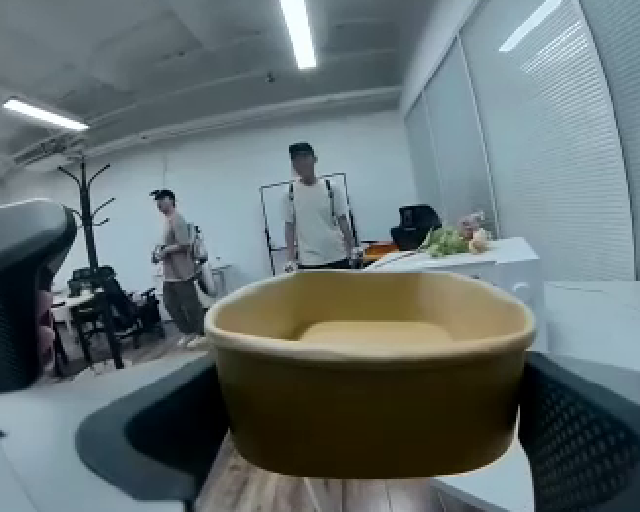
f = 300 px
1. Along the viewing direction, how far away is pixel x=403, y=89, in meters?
About 3.80 meters.
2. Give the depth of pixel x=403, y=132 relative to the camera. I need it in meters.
About 4.41 meters.
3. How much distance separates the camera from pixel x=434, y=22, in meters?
About 2.14 meters.
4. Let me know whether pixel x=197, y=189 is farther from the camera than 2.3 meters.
Yep.
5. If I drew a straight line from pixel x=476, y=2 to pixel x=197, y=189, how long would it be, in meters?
About 4.79 meters.
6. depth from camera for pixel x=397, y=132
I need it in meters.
About 4.42 meters.
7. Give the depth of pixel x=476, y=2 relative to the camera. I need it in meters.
About 1.41 meters.
